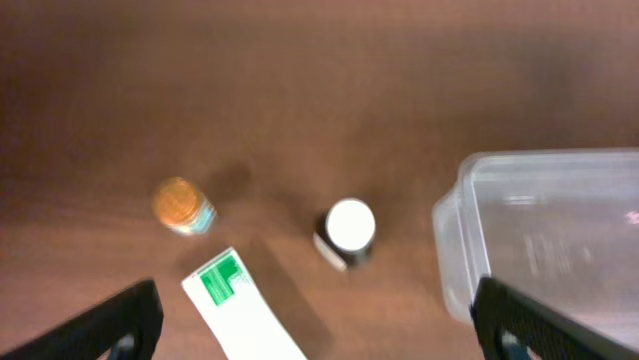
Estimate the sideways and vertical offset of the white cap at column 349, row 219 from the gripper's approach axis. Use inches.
The alignment correction needed for the white cap at column 349, row 219 in the gripper's frame is 0.8 in right and 1.7 in down.

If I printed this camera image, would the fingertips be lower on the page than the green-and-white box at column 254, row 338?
No.

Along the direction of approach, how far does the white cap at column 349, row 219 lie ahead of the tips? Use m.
Roughly 0.108 m ahead of the tips.

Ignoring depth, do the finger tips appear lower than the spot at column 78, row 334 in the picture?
No.

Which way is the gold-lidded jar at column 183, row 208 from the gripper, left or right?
Left, that's it.

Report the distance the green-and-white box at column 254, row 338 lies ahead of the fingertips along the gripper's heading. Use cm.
Roughly 10.7 cm.

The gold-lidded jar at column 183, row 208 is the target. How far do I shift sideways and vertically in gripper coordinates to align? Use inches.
Move the gripper 4.5 in left and 2.7 in down.

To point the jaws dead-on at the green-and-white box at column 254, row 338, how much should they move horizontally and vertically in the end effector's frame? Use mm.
Go 53 mm left and 157 mm down.

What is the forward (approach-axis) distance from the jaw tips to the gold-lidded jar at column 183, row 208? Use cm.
Around 16.3 cm to go.

